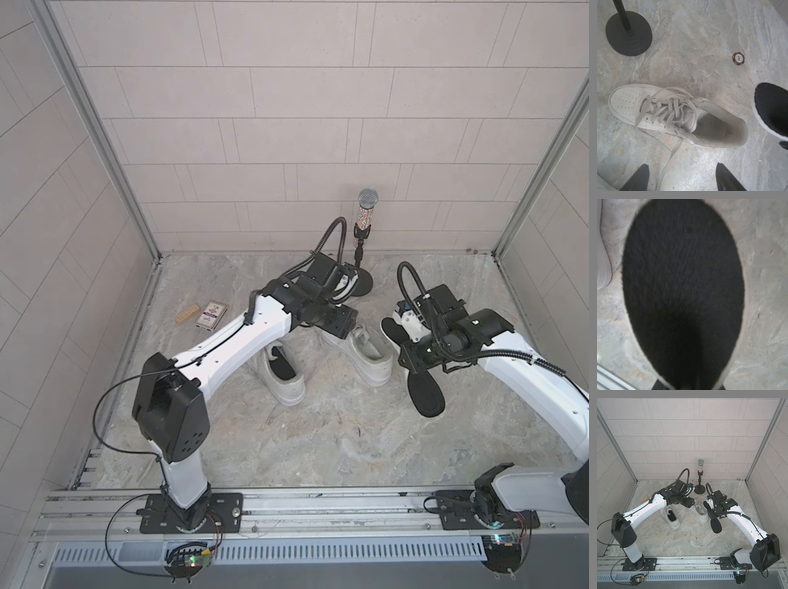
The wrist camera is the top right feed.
The poker chip at (738, 59) width? In millimetres, please.

40 mm.

How much distance separates the camera from the poker chip at (738, 59)? In millimetres, please.

337 mm.

Quick one: depth of the microphone stand at (629, 32)? In millimetres, please.

279 mm.

